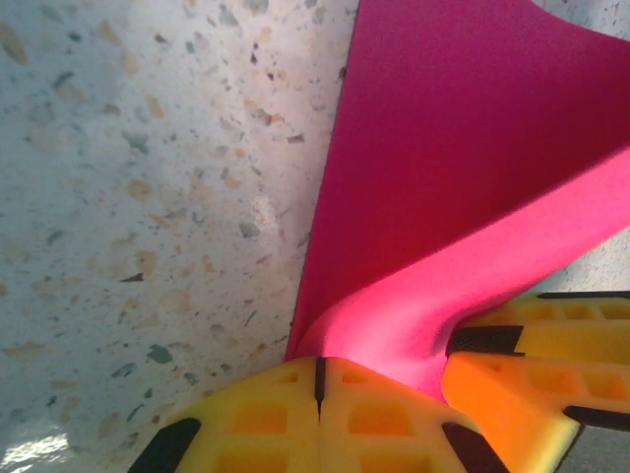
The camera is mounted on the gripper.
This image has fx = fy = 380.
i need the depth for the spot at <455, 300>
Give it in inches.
approx. 4.4 inches
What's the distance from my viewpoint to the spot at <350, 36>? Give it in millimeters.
approx. 64 millimeters
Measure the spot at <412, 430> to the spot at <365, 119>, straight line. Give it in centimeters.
approx. 5.4 centimeters
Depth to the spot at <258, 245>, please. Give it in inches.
approx. 2.8 inches
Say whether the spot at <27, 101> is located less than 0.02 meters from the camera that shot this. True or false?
false
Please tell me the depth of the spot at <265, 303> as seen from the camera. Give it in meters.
approx. 0.076 meters
